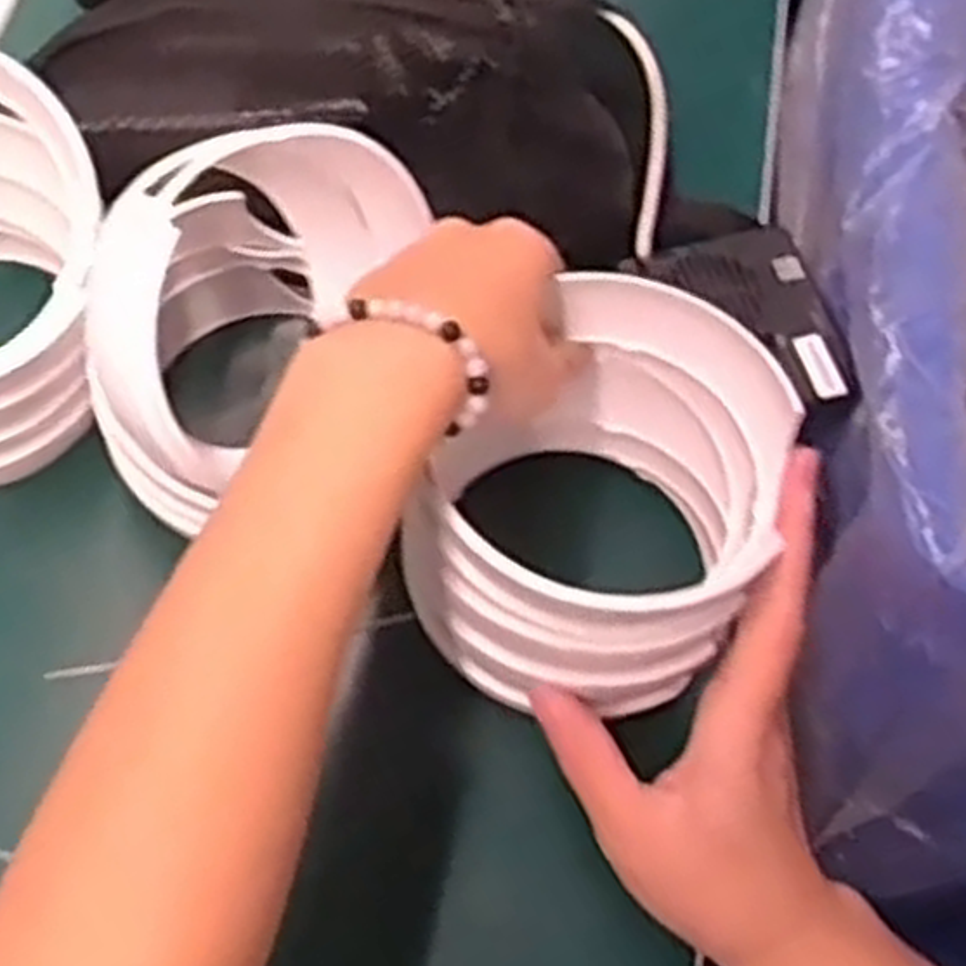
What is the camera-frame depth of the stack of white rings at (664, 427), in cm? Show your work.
Opposite edges: (739, 323), (472, 685)
Real size across the line of sight ≈ 14.9 cm
Apparent size = √((739 - 472)² + (685 - 323)²) = 450 px
Focal length ≈ 1340 px
Depth = focal length × real size / apparent size = 1340 × 14.9 / 450 = 44.4 cm
